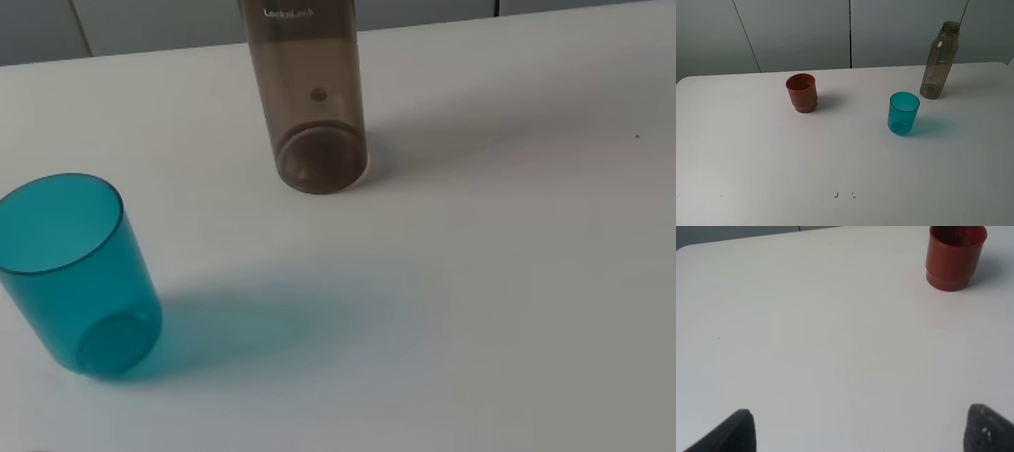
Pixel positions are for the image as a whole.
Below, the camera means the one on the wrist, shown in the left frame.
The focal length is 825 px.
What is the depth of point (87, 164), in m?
0.54
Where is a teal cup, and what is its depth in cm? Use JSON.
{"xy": [68, 275], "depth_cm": 36.8}
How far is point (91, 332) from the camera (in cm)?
40.4
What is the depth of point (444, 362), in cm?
41.7
